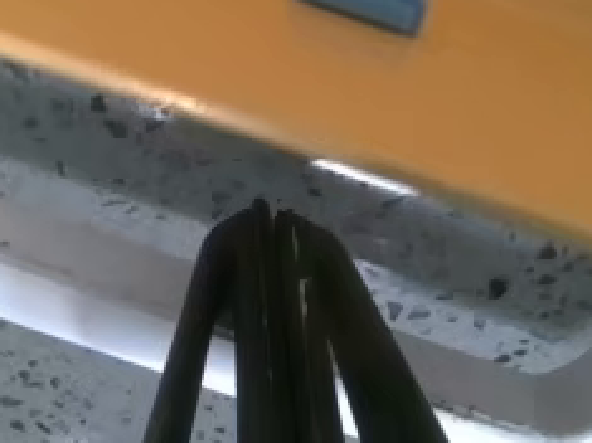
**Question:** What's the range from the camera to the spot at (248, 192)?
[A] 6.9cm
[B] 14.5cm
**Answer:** [B]

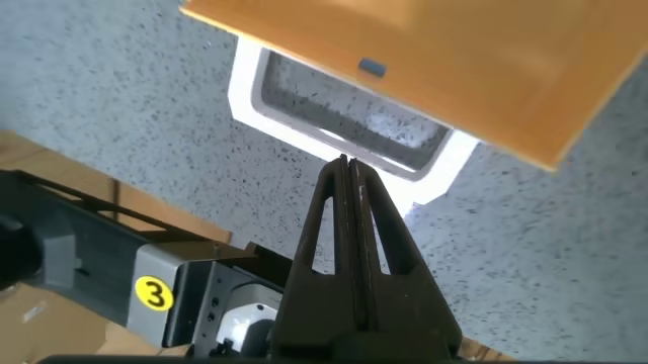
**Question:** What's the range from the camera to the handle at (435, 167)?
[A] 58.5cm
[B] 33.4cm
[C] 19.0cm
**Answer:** [C]

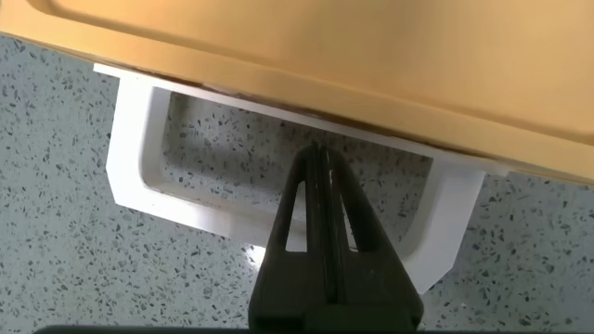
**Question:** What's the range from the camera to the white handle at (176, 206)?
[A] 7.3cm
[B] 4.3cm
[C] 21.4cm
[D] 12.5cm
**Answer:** [D]

